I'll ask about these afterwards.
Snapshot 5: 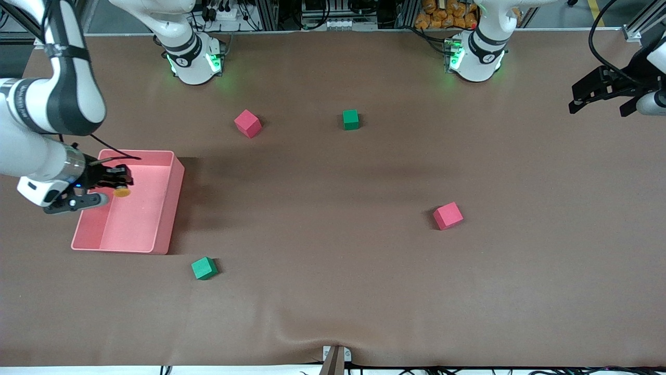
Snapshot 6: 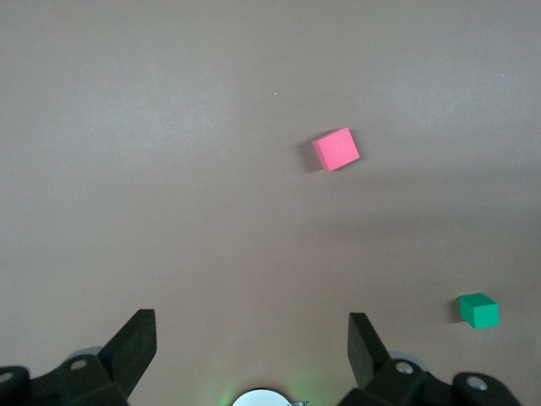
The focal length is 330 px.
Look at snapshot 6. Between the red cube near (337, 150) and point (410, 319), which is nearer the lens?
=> The red cube near (337, 150).
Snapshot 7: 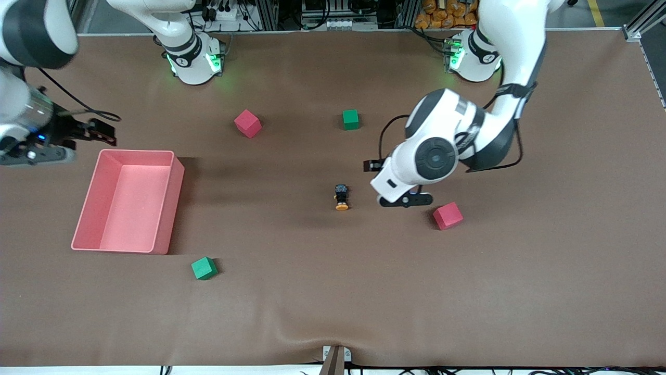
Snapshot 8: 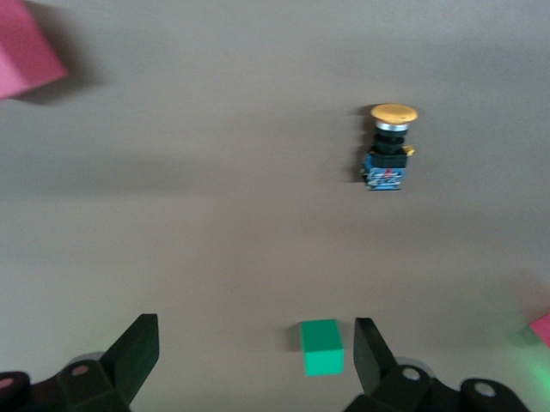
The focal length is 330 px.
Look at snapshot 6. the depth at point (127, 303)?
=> ~27.1 in.
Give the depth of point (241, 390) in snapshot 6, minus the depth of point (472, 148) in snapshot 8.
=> 15.5 in.
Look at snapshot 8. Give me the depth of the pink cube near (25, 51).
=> ~9.6 in.
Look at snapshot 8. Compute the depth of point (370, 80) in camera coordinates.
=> ~11.9 in.
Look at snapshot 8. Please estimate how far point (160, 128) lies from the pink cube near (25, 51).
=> ~4.3 in.
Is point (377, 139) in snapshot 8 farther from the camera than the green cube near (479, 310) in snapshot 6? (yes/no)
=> No.
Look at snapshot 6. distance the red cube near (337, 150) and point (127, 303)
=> ~20.9 in.
